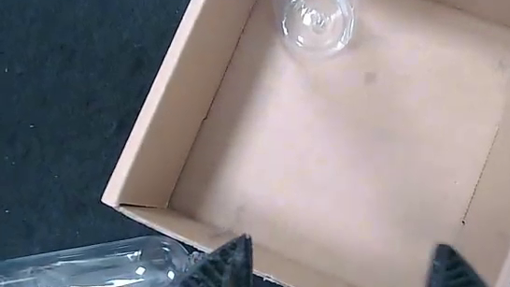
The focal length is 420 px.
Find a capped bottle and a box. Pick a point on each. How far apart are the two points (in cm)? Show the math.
Capped bottle: at (313, 2), depth: about 21.6 cm
Box: at (374, 147), depth: about 21.2 cm
Difference across the image: about 8.0 cm
Depth difference = 21.6 - 21.2 = 0.4 cm
Total distance = sqrt(difference across the image^2 + depth difference^2) = sqrt(8.0^2 + 0.4^2) = 8.0 cm
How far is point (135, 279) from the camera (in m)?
0.191
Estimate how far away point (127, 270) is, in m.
0.190
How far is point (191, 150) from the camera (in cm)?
21.7
